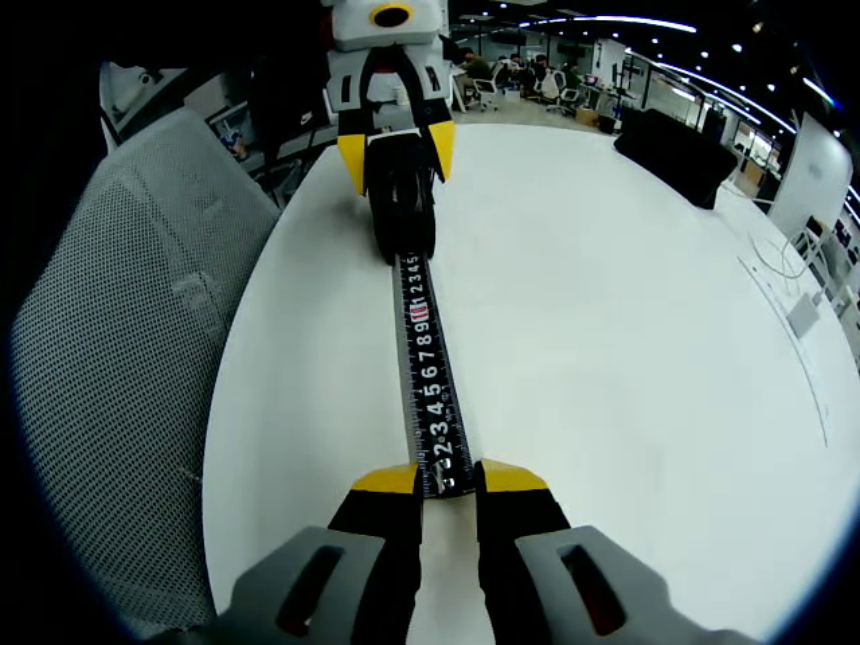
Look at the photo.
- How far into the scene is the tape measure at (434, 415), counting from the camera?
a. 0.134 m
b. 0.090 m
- a
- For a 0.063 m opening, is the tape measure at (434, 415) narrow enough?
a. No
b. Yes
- b
